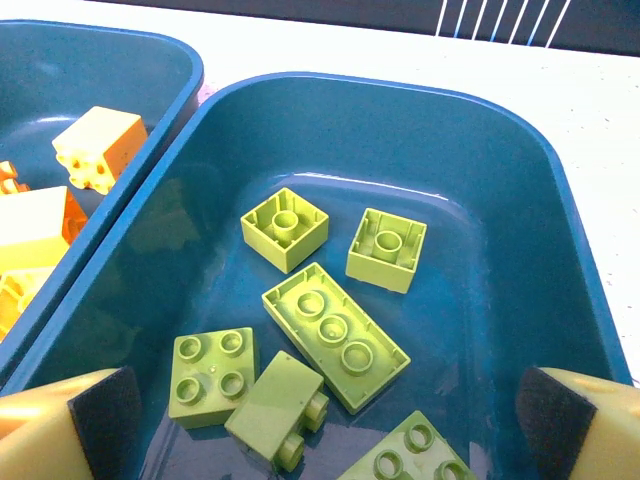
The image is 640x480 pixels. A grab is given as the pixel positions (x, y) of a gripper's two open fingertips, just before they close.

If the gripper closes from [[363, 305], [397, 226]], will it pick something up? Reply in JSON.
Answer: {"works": true}

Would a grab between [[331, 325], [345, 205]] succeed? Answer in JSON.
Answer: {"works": false, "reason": "slips"}

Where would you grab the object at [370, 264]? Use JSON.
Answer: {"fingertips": [[379, 208], [380, 329]]}

